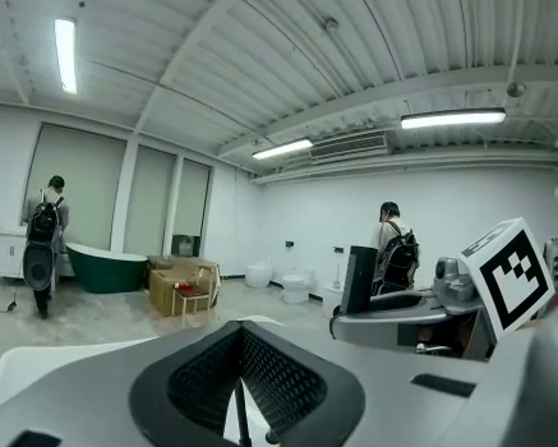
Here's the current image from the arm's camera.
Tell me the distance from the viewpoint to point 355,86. 193.7 cm
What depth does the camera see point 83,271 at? 172.7 cm
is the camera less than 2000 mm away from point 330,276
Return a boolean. False
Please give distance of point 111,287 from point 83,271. 48.0 cm
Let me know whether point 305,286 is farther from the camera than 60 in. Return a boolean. True
